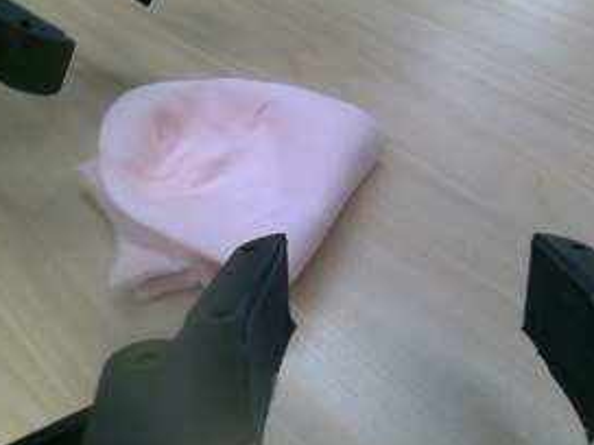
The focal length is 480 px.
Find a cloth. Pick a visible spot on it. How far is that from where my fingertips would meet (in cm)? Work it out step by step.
Where the fingertips would meet: pixel (403, 267), depth ~ 11.2 cm
Cloth: pixel (232, 162), depth ~ 17.4 cm
Ahead = object depth - fingertip depth = 17.4 - 11.2 = 6.2 cm
Right of the fingertips ~ -5.8 cm
Down from the fingertips ~ -3.5 cm
Distance = sqrt(ahead**2 + right**2 + down**2) = sqrt(6.2**2 + (-5.8)**2 + (-3.5)**2) = 9.2 cm
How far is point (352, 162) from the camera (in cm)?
16.6
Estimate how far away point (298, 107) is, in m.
0.175
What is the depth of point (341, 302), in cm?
15.1
